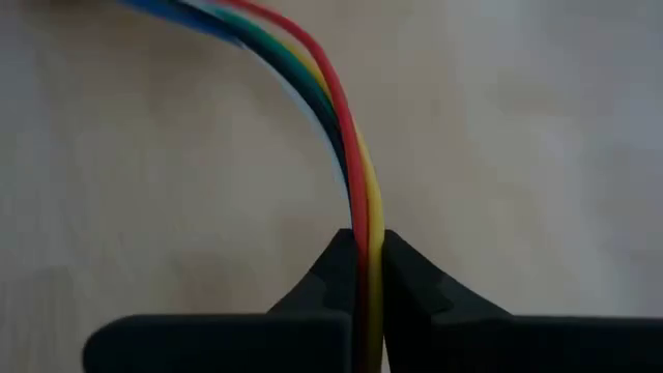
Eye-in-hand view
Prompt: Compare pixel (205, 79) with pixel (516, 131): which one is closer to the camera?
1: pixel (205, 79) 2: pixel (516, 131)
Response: 1

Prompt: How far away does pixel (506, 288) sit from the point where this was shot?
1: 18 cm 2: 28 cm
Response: 1

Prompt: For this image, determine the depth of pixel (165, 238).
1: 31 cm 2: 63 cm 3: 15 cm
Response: 3

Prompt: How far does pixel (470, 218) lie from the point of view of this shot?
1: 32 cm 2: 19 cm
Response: 2

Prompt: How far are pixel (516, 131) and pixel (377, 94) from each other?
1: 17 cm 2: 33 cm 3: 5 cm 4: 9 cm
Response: 4

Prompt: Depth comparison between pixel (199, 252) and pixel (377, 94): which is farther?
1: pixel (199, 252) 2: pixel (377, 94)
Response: 2

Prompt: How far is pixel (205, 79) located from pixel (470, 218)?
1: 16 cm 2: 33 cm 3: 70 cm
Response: 1

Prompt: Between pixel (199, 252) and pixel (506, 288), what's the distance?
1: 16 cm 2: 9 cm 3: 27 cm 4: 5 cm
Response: 1

